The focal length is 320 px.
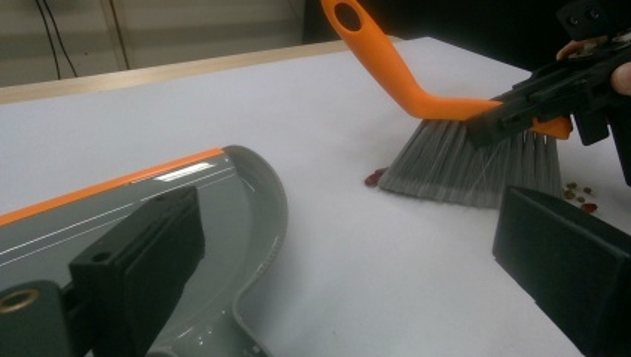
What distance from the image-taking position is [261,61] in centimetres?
50.2

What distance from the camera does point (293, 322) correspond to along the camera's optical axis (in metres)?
0.164

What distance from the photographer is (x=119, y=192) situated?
0.213m

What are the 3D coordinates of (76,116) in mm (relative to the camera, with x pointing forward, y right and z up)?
(288, -215, 56)

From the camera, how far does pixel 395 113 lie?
0.363 m

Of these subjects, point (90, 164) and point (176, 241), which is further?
point (90, 164)

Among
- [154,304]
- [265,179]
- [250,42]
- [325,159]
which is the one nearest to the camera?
[154,304]

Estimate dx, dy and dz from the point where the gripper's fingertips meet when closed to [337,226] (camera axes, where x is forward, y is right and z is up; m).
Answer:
(0.105, 0.005, -0.025)

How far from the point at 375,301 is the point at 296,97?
254 mm

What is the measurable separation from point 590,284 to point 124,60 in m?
1.543

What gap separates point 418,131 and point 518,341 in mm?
148

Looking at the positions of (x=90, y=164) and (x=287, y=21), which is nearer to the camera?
(x=90, y=164)

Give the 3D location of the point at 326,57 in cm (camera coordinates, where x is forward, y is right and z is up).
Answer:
(48.4, 1.6, 18.2)

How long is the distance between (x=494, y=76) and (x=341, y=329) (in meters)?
0.498

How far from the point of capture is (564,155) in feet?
1.078

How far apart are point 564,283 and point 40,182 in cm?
28.5

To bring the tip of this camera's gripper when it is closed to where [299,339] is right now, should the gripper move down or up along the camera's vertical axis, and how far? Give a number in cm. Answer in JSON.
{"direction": "down", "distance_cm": 7.1}

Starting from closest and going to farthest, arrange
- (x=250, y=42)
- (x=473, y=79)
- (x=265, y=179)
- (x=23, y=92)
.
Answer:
(x=265, y=179) → (x=23, y=92) → (x=473, y=79) → (x=250, y=42)

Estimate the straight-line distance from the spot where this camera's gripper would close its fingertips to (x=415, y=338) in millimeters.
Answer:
99

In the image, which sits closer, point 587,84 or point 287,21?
point 587,84

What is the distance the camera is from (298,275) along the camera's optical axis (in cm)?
18.5

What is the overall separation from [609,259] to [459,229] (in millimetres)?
175

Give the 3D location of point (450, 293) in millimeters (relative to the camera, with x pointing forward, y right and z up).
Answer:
(186, 78, -67)

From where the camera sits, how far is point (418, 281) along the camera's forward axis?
0.190 meters

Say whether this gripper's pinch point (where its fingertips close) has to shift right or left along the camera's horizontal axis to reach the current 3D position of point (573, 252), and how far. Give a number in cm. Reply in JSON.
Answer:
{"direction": "right", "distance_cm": 4.2}

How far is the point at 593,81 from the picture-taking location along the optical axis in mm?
198

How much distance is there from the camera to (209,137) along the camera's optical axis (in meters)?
0.286
